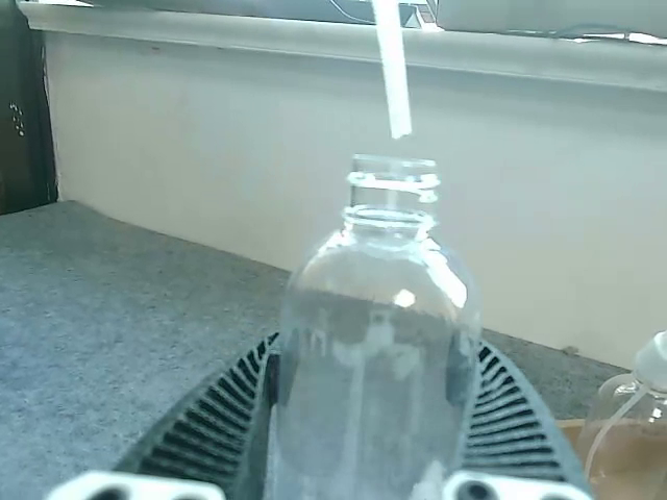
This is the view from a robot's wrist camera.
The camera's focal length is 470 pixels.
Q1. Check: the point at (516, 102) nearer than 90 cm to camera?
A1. Yes.

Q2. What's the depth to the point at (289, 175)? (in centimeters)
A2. The depth is 53.8 cm.

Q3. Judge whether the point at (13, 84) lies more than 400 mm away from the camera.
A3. Yes.

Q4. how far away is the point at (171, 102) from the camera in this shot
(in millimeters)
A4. I'd estimate 584 mm.

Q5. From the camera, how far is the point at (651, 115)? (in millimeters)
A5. Somewhere near 371 mm.

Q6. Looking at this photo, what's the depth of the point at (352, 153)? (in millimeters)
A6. The depth is 496 mm.

